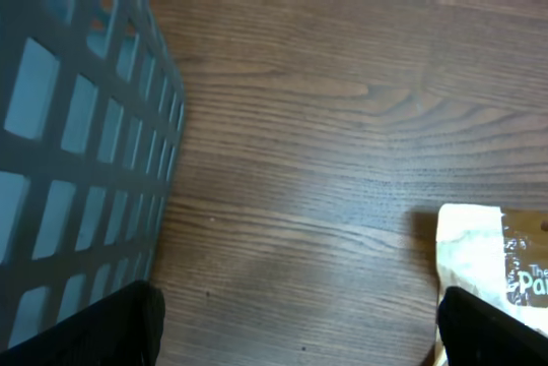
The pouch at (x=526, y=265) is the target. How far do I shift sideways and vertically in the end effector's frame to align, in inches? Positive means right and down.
6.1, 3.0
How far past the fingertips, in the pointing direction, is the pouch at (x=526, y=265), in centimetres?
10.6
